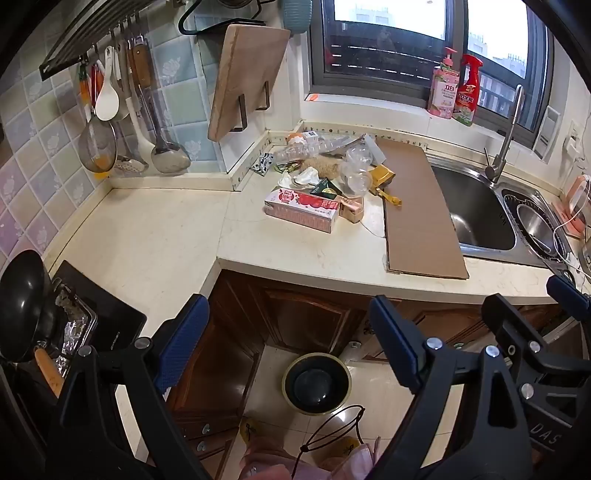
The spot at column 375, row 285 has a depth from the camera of 321 mm.
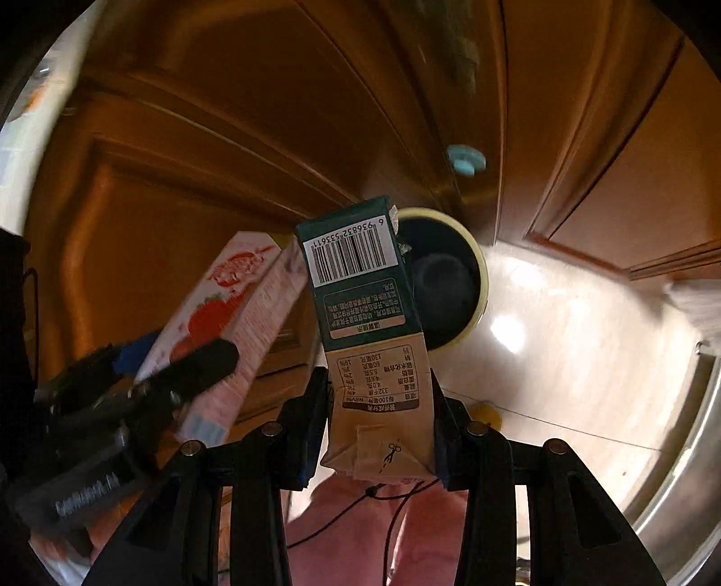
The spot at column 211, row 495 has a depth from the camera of 52 mm.
